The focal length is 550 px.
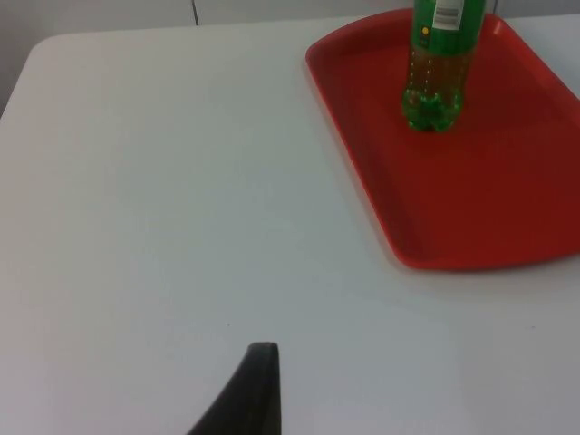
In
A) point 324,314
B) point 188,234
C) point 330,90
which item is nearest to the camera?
point 324,314

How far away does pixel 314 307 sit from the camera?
0.453 meters

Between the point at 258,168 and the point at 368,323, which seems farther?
the point at 258,168

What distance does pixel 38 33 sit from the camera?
2.404ft

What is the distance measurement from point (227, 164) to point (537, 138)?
319 mm

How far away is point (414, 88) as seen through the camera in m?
0.559

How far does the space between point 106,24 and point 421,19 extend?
0.432 metres

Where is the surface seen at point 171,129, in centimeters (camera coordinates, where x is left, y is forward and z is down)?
(13.2, 60.6, -10.7)

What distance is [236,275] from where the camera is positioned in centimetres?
47.6

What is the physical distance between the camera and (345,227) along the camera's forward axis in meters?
0.507

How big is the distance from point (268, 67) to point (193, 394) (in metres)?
0.414

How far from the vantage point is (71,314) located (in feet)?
1.499

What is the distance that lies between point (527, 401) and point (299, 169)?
29.0 cm

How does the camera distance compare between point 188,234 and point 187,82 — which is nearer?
point 188,234

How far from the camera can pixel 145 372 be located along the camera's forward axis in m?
0.422

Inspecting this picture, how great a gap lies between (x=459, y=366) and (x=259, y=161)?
277 mm

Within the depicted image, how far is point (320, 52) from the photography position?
663 millimetres

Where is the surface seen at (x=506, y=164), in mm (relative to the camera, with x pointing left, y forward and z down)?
(-210, 552, -62)

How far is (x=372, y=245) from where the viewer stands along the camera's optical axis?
0.492 metres

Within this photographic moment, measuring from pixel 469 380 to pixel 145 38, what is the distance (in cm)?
57.5

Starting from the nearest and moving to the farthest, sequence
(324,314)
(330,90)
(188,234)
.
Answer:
(324,314) → (188,234) → (330,90)

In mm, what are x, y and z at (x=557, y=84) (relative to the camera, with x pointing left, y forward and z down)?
(-292, 619, -158)

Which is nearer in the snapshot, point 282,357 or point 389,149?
point 282,357
